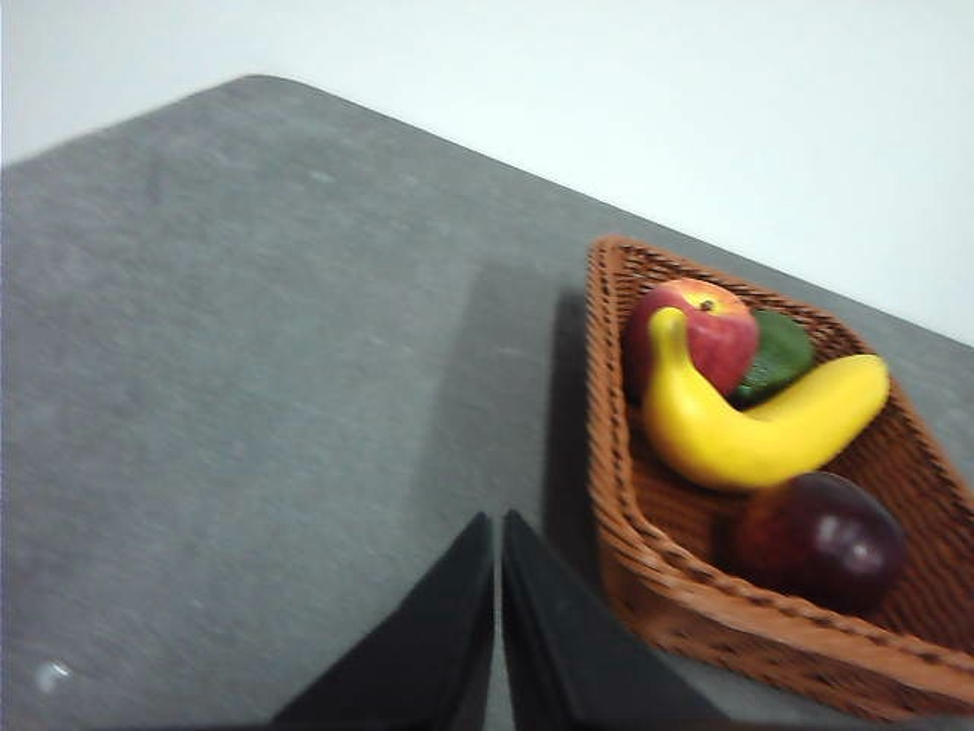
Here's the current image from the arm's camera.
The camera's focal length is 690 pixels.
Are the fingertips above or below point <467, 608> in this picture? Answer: above
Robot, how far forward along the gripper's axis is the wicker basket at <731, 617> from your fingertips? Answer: about 68 mm
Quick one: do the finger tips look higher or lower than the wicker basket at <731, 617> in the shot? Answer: higher
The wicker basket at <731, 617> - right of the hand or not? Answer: yes
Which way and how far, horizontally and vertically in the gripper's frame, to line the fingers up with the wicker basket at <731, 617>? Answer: 70 mm right, 76 mm down
